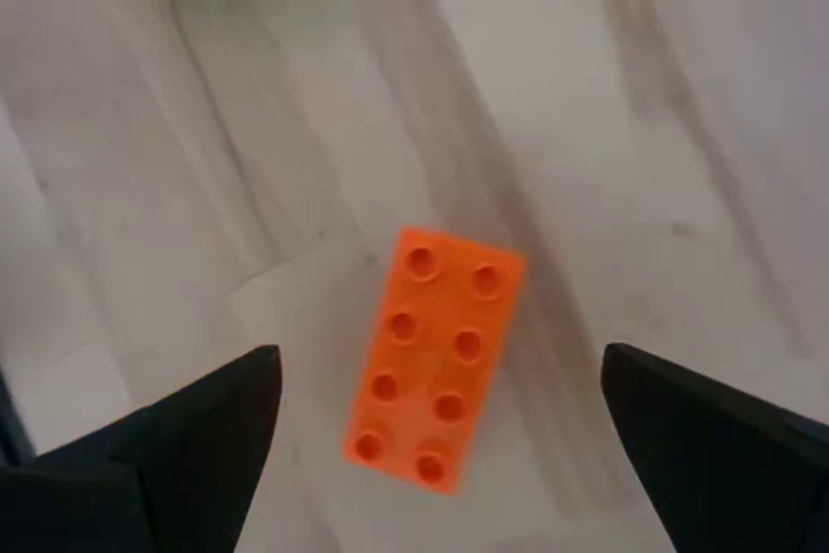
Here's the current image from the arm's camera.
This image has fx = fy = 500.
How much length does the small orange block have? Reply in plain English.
around 2.4 inches

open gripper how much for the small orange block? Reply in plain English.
Best guess: 1.2 inches.

